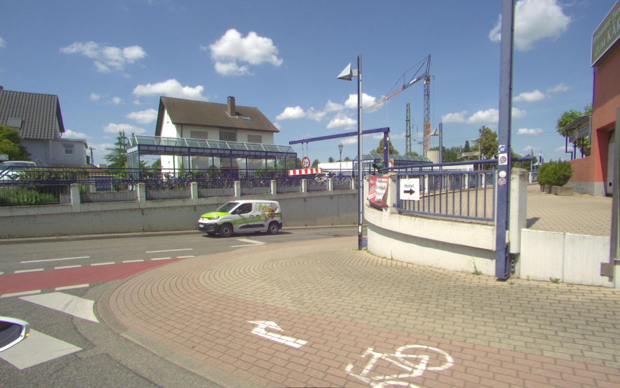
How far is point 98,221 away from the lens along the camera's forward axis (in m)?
14.2

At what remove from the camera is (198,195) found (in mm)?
17081

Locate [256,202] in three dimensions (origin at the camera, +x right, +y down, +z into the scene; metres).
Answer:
(-2.82, 0.11, 16.63)

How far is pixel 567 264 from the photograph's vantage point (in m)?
4.10

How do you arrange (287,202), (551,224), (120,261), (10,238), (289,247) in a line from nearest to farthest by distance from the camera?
(551,224) → (120,261) → (289,247) → (10,238) → (287,202)

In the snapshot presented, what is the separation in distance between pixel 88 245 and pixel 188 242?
3.36 meters

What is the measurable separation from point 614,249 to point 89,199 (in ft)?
55.3

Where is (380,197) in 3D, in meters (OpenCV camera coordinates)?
(1.56, -0.04, 7.07)

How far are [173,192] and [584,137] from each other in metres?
18.7

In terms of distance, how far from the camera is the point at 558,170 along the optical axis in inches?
479

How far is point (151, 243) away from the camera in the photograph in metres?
12.4

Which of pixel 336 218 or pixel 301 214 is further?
pixel 336 218

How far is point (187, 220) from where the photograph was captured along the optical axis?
16814 mm

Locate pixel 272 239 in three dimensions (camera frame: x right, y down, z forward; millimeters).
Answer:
(-1825, 1787, 15056)

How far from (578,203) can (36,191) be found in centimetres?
1916

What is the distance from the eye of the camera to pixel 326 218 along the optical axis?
23.5 m

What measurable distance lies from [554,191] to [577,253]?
398 inches

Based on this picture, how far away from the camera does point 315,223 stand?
2274cm

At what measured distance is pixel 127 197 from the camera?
15.1m

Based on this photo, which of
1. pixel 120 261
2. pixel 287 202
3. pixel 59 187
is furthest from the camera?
pixel 287 202

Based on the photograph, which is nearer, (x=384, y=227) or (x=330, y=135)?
(x=384, y=227)

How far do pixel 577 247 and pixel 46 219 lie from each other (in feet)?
55.0

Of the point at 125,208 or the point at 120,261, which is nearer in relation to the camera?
the point at 120,261
